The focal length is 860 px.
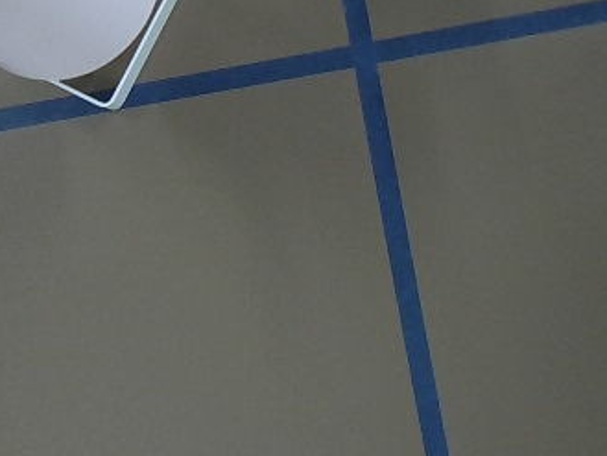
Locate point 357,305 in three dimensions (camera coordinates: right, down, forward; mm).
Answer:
(23, 33, 374)

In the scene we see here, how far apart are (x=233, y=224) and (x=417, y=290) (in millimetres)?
85

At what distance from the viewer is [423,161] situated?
1.215ft

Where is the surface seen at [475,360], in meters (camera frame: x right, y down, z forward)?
(0.074, 0.057, 0.372)

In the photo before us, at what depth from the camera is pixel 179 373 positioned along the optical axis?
380 millimetres

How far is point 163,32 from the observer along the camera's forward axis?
37.5cm

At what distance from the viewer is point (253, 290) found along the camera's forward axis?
0.38 meters

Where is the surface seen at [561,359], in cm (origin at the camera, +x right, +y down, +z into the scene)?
(11.1, 5.6, 37.0)

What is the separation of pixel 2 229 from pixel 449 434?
0.21 metres

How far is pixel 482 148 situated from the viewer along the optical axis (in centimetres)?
36.9

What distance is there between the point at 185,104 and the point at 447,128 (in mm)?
115

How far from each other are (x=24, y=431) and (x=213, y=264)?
0.362 ft

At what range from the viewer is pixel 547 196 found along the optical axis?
1.206ft

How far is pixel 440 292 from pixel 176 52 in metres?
0.16

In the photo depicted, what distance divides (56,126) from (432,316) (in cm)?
18.5

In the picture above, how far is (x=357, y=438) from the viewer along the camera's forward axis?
0.38m

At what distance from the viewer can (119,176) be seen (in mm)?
378

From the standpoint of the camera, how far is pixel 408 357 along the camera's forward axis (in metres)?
0.37
